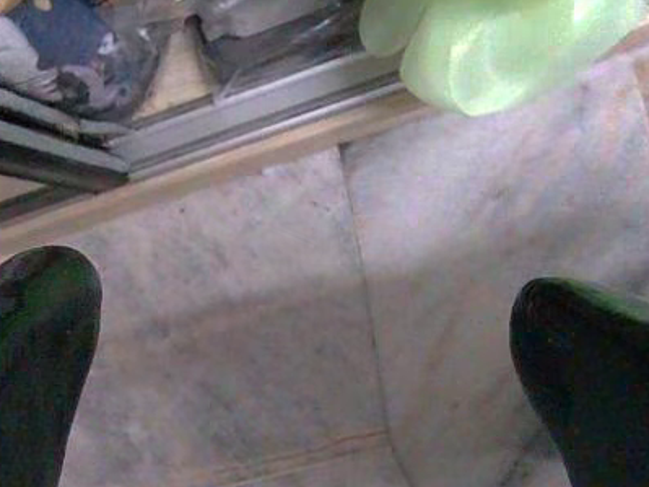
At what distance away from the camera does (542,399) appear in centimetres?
9.8

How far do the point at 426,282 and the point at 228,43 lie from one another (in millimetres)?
291

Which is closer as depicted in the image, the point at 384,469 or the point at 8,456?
the point at 8,456

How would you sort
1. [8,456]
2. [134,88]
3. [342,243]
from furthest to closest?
[342,243] → [134,88] → [8,456]

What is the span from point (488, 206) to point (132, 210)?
0.353m

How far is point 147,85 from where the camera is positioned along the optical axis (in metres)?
0.554

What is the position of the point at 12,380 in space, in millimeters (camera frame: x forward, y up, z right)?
(65, -14, -32)

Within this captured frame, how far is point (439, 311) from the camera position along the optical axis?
25.67 inches

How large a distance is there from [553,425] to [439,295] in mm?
563

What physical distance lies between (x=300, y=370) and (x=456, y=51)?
0.387 metres

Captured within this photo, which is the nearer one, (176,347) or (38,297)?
(38,297)

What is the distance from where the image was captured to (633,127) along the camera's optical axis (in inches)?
24.46

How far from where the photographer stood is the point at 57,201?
0.615 m

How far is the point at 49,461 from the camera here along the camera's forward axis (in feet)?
0.259

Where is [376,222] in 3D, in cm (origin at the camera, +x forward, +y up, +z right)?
(65.8, 2.0, 5.0)

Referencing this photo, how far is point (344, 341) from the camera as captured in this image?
665 millimetres

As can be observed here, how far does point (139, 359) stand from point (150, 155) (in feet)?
0.754

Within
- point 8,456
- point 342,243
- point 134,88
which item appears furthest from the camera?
point 342,243

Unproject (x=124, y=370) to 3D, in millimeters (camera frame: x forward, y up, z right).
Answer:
(698, -138, -217)

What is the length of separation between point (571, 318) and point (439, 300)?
1.867 feet

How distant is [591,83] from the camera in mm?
627

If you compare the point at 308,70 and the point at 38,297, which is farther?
the point at 308,70

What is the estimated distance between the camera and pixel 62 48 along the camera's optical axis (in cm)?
44.0
